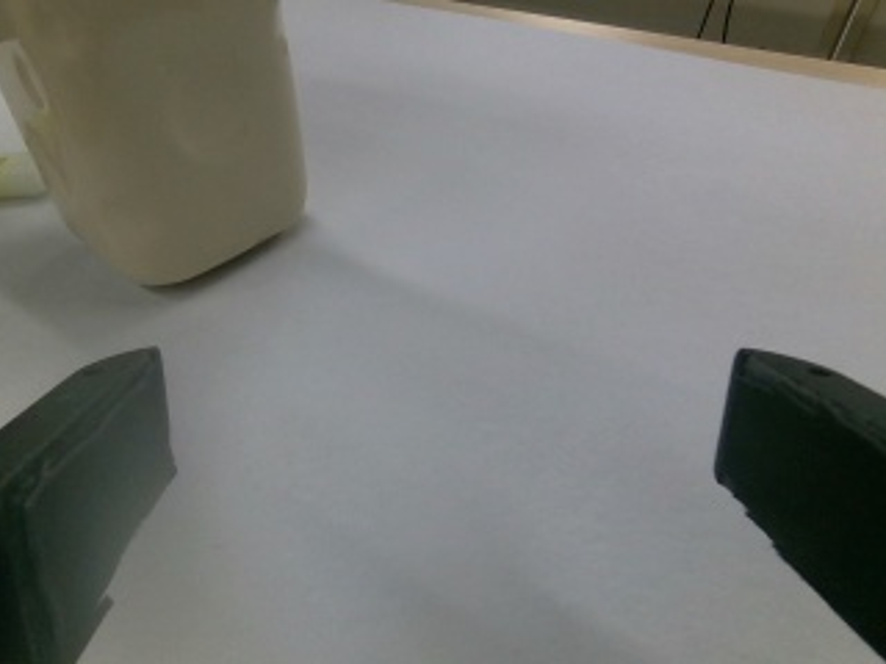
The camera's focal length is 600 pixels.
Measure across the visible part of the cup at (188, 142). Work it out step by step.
True size ≈ 9.1 cm
Endpoints: (26, 142), (300, 142)
Apparent size = 300 - 26 = 274 px
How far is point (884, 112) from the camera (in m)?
0.30
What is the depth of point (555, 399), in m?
0.17
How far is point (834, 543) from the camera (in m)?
0.07
